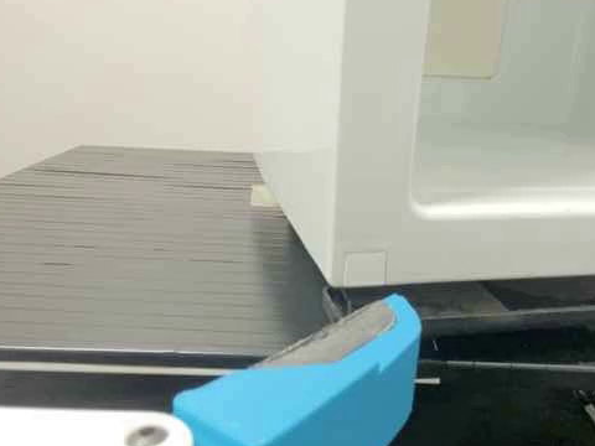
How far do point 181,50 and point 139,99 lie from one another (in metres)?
0.102

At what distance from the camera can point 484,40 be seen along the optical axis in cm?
49.5

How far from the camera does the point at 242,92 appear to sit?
2.893 ft

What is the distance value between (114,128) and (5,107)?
16.7 cm

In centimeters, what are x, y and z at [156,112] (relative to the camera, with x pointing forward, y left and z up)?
(89.3, 21.9, 17.3)

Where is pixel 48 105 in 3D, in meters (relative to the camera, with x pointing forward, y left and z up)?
(0.894, 0.384, 0.181)

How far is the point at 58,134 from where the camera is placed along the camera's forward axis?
90.6 cm

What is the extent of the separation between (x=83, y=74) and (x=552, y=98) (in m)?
0.678

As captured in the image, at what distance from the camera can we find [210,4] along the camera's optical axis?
2.775 ft

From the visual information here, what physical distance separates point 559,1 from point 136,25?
0.603 m

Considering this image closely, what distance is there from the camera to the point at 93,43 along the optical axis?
0.866 metres

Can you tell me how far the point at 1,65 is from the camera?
878 millimetres

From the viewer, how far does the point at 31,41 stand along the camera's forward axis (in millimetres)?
867

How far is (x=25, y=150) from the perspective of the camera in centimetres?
91.5

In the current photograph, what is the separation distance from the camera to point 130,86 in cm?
88.3

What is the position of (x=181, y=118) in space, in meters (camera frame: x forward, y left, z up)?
(0.896, 0.182, 0.164)

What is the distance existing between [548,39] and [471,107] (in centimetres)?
8.7
